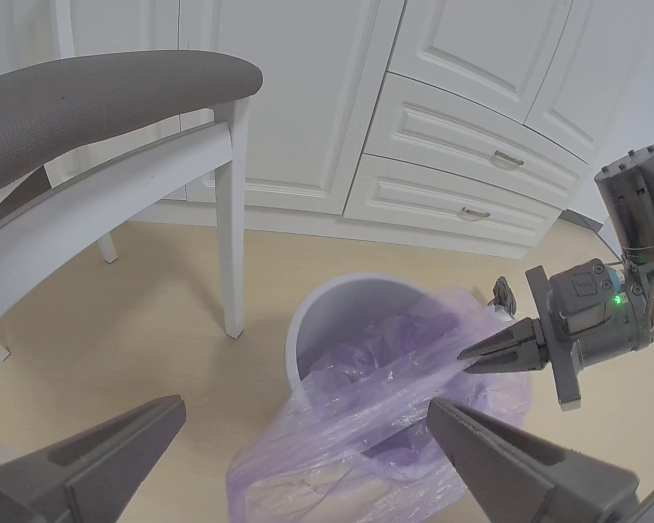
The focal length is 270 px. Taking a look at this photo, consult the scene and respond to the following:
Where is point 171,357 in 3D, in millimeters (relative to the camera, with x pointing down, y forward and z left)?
(171, 415, 277)

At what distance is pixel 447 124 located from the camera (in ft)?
1.82

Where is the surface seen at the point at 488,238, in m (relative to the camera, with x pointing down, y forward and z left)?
(-0.079, 0.852, -0.555)

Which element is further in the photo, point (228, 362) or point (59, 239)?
point (228, 362)

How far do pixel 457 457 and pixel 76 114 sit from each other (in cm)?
19.6

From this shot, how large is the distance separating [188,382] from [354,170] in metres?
0.56

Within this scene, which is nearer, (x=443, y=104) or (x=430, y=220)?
(x=443, y=104)

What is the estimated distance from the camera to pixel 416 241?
2.695 ft

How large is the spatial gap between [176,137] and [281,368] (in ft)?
1.33

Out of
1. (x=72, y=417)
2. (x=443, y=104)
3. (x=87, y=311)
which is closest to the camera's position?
(x=72, y=417)

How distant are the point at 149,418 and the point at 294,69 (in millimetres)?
566

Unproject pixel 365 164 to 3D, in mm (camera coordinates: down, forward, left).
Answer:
(-228, 611, -91)

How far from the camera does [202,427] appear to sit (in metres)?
0.35

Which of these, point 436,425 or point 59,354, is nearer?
point 436,425

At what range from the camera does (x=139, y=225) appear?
24.82 inches

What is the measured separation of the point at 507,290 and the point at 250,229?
69.9 cm

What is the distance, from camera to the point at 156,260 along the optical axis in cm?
56.4

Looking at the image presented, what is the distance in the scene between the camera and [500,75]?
0.48 m

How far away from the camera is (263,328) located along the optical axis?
1.675ft

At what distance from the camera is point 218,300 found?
0.53 metres

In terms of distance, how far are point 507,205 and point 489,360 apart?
730mm

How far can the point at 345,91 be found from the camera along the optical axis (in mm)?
490

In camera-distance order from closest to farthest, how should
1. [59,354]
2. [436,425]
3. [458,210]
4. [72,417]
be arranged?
[436,425], [72,417], [59,354], [458,210]
